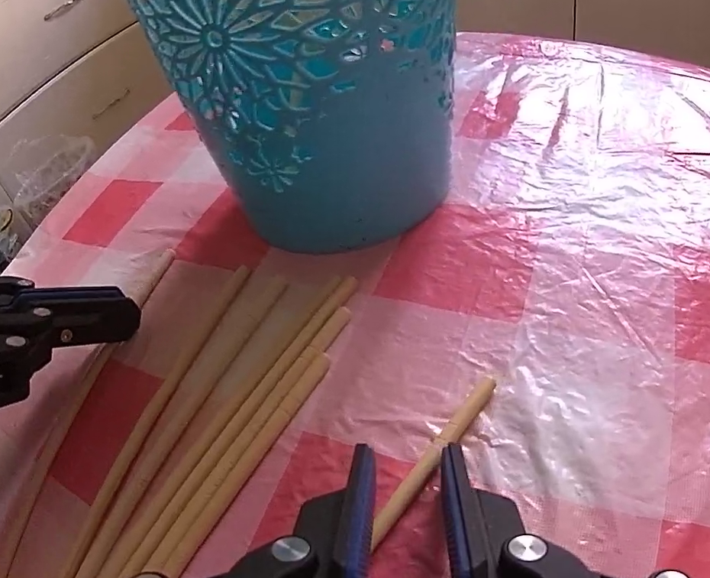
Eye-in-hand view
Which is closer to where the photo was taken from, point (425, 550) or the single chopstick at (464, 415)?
Going with point (425, 550).
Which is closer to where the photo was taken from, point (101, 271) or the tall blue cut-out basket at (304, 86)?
Going with the tall blue cut-out basket at (304, 86).
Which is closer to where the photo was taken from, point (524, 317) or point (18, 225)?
Going with point (524, 317).
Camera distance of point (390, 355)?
Depth: 15.4 cm.
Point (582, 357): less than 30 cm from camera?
Yes
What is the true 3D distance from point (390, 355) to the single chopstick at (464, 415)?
I get 3.4 cm.
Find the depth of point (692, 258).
15.1 cm, roughly.
